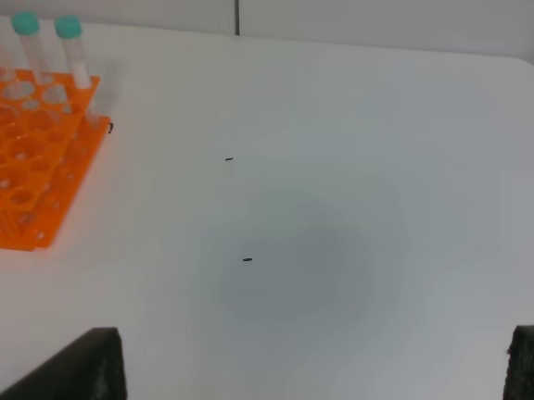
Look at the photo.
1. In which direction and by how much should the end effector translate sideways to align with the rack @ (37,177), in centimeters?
Close to 19.4cm to the left.
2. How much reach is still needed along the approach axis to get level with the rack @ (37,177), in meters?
It's 0.325m.
